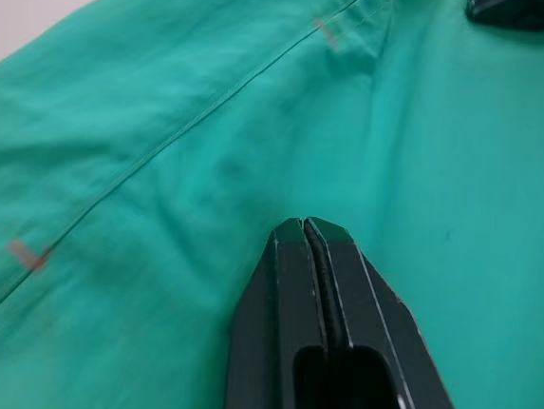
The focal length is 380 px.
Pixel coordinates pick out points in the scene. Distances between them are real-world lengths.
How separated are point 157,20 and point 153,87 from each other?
0.075ft

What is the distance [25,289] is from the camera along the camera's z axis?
70 millimetres

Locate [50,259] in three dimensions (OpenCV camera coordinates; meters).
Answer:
(-0.044, 0.011, 0.073)

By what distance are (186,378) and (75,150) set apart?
0.180 ft

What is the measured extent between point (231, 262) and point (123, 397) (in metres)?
0.034

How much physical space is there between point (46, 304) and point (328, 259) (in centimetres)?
5.5

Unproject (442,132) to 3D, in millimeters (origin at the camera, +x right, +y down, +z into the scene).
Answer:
(52, -22, 115)

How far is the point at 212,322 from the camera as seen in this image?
0.258ft

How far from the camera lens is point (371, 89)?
0.389 feet

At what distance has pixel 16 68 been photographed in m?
0.089

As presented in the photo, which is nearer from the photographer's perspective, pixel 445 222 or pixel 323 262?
pixel 323 262

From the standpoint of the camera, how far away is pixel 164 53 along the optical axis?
100mm

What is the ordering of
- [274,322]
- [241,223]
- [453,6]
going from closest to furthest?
1. [274,322]
2. [241,223]
3. [453,6]

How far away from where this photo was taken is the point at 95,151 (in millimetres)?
84

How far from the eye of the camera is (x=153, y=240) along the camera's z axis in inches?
3.16

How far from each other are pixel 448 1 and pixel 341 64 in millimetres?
60

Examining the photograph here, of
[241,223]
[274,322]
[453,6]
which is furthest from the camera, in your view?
[453,6]

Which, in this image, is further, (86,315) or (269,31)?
(269,31)

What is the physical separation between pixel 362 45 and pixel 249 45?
0.039 metres

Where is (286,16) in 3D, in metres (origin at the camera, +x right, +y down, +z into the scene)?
(0.004, -0.057, 0.112)

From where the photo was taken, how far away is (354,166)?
0.108 meters

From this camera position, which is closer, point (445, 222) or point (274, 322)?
point (274, 322)

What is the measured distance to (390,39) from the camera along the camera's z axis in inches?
5.03
